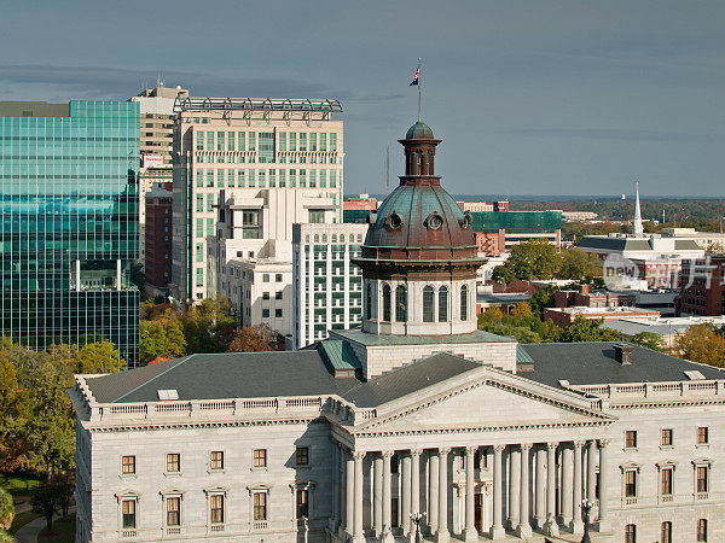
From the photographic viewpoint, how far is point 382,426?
68054mm

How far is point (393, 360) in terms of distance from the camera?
75476 millimetres

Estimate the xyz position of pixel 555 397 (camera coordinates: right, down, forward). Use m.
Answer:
(11.28, 7.39, 70.47)

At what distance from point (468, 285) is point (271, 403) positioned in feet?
52.0

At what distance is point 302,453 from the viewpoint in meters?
72.1

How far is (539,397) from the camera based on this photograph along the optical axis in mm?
70423

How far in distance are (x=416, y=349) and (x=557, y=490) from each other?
40.3 ft

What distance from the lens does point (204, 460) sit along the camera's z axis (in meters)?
70.5

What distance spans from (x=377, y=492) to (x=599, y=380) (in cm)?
1786

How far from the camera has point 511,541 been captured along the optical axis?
232 feet

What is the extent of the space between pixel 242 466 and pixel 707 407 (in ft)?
99.4

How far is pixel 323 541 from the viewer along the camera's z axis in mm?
72253

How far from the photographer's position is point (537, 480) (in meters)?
71.7

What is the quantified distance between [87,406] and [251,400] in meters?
9.64

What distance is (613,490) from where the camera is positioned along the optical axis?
7581 cm

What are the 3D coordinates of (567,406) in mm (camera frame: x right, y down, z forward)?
(12082, 7949, 71012)

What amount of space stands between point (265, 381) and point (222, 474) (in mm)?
6604

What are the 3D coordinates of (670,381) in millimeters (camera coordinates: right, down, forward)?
(19858, 7142, 77599)
